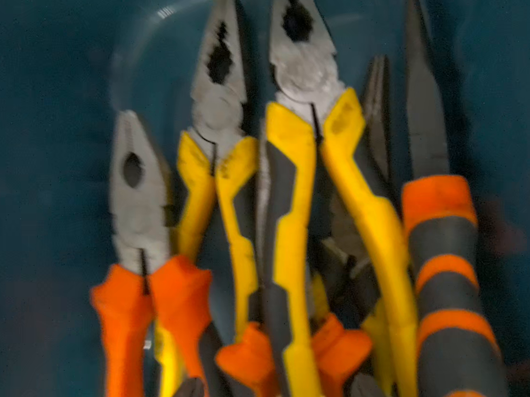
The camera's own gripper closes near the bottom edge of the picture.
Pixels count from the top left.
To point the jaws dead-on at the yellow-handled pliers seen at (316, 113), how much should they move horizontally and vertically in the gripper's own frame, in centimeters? 1.5 cm to the right, then 6.7 cm up
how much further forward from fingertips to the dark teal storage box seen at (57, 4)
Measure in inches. 3.3 in
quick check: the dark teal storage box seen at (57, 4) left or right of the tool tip Left
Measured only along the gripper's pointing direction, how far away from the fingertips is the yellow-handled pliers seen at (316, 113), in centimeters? 4.7 cm
